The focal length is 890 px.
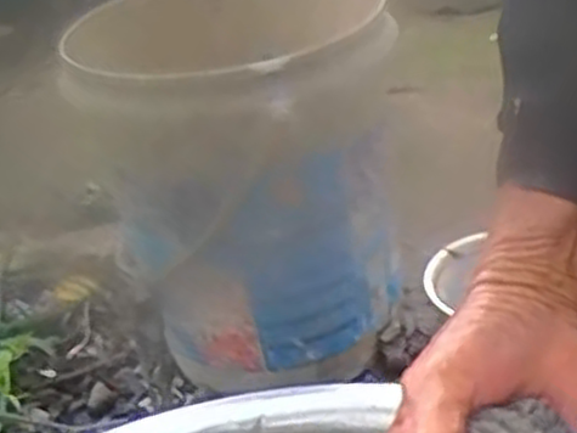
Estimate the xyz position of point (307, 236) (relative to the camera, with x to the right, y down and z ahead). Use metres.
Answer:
(0.018, 0.017, 0.783)

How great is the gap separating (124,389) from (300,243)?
27.7 centimetres

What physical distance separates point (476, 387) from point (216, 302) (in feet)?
1.749

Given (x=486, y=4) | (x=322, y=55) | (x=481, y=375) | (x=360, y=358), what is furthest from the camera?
(x=486, y=4)

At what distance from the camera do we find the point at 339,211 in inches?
31.19

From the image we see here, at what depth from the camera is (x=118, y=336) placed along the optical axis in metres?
1.005

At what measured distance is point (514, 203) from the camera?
344 millimetres

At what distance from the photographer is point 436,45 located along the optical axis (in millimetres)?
1806

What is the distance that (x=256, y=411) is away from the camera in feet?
2.068

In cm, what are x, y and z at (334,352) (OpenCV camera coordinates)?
(4.7, 13.4, 88.3)

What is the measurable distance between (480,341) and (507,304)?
0.020m

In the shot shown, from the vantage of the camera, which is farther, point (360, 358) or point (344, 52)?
point (360, 358)

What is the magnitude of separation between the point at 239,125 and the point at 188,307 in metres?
0.213

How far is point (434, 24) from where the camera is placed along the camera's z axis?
5.930 feet

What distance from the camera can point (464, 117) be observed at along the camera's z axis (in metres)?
1.598

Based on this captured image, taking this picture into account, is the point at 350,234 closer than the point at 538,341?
No

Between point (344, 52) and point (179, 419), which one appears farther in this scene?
point (344, 52)

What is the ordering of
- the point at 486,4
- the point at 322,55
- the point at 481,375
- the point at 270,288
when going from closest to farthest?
1. the point at 481,375
2. the point at 322,55
3. the point at 270,288
4. the point at 486,4

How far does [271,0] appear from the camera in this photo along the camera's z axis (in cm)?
95.4

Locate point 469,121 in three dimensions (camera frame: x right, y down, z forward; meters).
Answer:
(0.331, -0.174, 1.598)

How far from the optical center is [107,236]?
1.129 m

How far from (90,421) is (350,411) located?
36.9 cm

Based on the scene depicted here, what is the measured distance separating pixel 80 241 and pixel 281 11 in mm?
387
